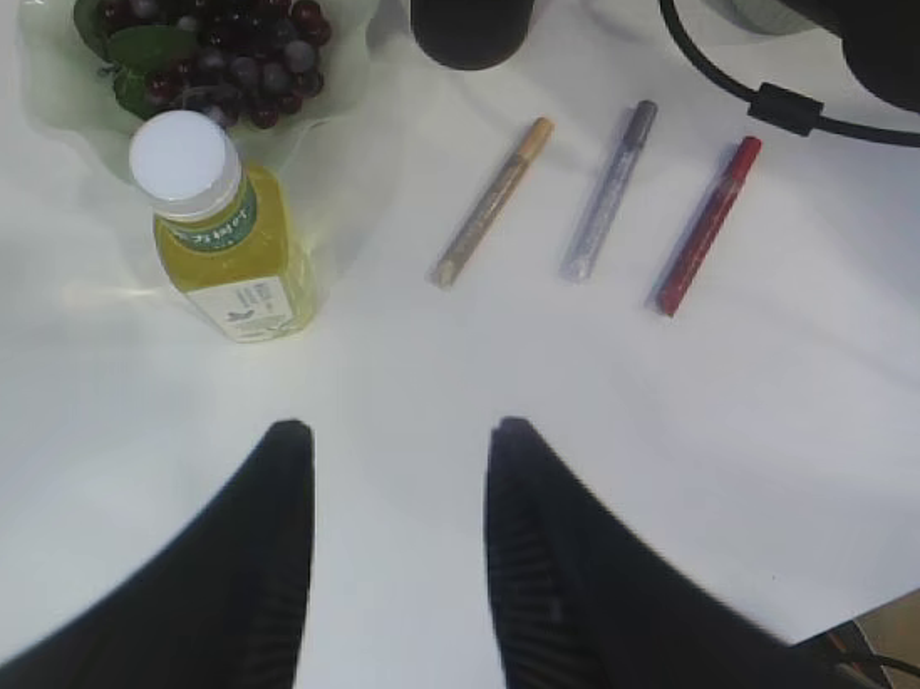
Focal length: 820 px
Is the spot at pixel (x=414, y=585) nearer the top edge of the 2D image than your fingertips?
no

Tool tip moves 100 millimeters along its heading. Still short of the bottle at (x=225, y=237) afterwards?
yes

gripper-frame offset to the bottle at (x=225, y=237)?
left: 71 millimeters; down: 44 millimeters; forward: 228 millimeters

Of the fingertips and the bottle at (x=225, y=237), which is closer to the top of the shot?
the bottle at (x=225, y=237)

